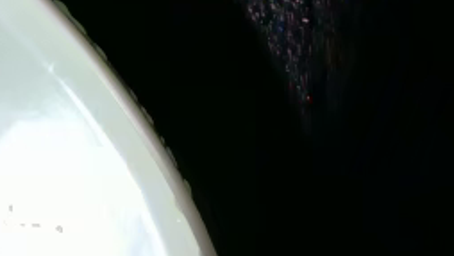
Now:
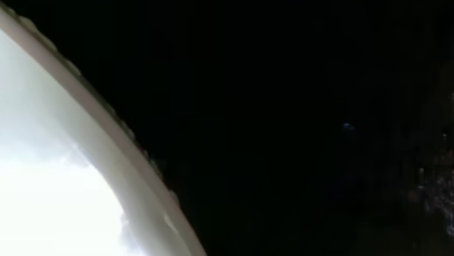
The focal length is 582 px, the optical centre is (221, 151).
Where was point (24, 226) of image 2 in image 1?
[101, 188]
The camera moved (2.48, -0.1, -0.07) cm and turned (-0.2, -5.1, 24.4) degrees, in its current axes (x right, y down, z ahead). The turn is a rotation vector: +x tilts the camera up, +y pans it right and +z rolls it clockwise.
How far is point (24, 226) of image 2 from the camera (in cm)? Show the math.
Match in image 1: (101, 188)
Lens distortion: small
With the camera's turn undone = (101, 188) rotated by (0.2, 5.1, -24.4) degrees = (178, 220)
Shift in x = 178 - 24 = 154 px
Pixels from centre = 178 - 221 = -43 px
Depth = (focal length · move right - pixels from centre · move ahead) / shift = (582 · 2.48 - (-43) · (-0.07)) / 154 = (1443.36 - 3.01) / 154 = 1440.35 / 154 = 9.4 cm
